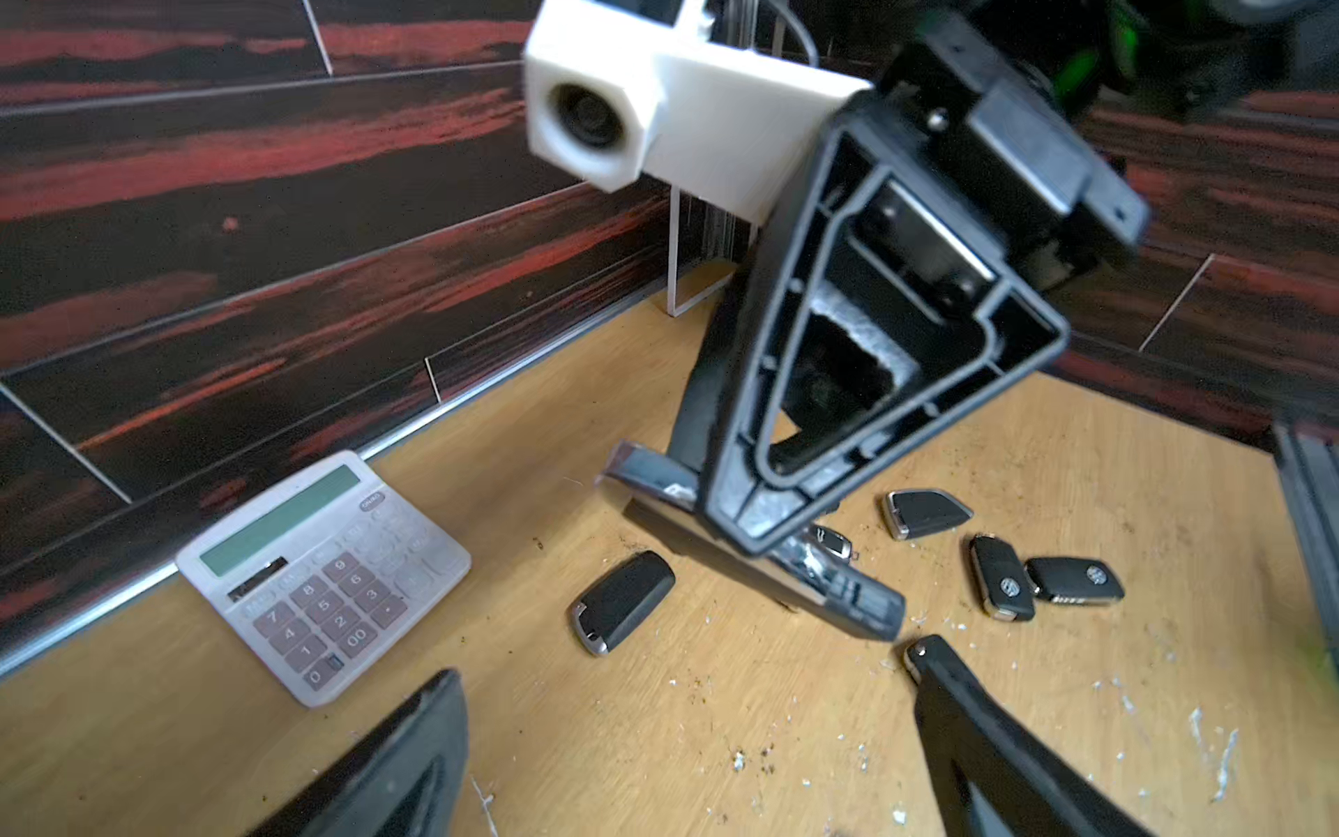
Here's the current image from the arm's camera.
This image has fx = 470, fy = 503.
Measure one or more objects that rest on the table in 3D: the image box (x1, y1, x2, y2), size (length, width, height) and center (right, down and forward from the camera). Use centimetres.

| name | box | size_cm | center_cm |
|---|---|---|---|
| black car key | [570, 550, 675, 656] | [7.1, 3.8, 1.9] | [-3.3, 12.2, 33.2] |
| white calculator | [176, 451, 471, 707] | [14.7, 11.5, 3.5] | [-23.7, 9.8, 33.9] |

